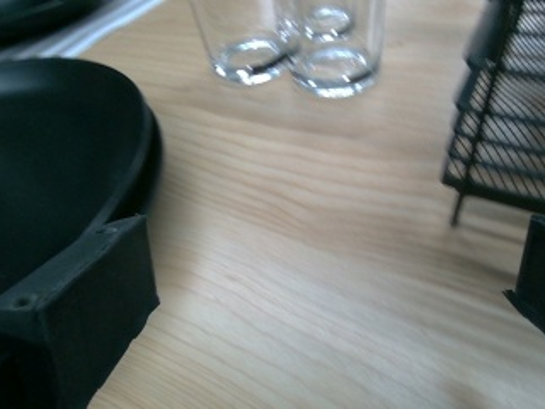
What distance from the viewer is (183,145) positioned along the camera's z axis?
8.55 inches

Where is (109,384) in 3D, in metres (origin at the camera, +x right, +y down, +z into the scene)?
(-0.056, 0.063, 0.133)

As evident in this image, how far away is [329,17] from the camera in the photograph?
19.1 cm

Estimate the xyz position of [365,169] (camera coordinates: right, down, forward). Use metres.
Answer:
(0.046, -0.017, 0.179)

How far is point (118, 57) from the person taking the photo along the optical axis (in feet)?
1.016

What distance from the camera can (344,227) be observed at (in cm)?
15.9

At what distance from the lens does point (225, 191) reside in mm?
186

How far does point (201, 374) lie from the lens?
0.129 m

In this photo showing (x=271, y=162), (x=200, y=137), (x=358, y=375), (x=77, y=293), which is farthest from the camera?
(x=200, y=137)

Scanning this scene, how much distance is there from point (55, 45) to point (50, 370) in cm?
37.1

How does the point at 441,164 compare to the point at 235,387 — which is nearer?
the point at 235,387

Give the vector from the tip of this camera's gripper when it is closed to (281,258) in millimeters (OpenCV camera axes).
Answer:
(-14, 14, 43)

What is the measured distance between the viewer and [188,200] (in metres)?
0.186

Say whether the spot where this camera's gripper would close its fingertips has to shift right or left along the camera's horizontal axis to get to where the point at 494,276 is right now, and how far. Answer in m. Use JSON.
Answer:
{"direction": "right", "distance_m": 0.065}

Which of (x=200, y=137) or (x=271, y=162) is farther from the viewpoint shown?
(x=200, y=137)

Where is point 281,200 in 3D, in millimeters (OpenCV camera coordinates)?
(5, -2, 175)

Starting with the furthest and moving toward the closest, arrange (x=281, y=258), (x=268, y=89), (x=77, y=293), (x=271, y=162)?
(x=268, y=89), (x=271, y=162), (x=281, y=258), (x=77, y=293)

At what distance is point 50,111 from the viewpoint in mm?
228

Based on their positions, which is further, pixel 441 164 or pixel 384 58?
pixel 384 58

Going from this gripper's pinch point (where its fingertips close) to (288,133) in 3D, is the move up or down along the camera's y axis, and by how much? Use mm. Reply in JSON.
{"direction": "up", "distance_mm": 48}

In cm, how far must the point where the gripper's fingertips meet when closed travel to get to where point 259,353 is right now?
5.3

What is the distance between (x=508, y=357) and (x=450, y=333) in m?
0.018

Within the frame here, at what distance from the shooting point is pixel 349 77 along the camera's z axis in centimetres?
21.5

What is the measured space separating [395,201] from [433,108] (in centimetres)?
7.5

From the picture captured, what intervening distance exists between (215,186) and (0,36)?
295mm

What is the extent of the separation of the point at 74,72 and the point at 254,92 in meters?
0.105

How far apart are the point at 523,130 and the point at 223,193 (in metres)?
0.156
